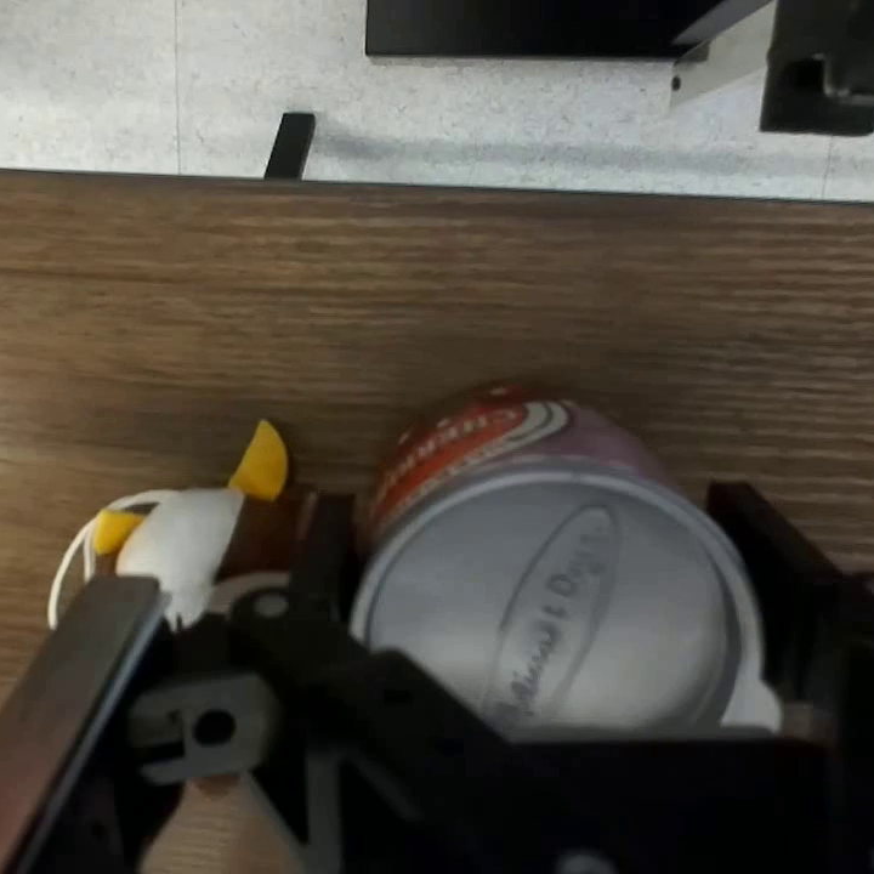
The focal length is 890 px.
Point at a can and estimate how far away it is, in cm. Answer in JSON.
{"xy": [556, 586], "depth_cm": 14.2}
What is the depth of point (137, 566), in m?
0.189
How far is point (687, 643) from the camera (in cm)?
14.2
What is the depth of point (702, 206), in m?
0.182
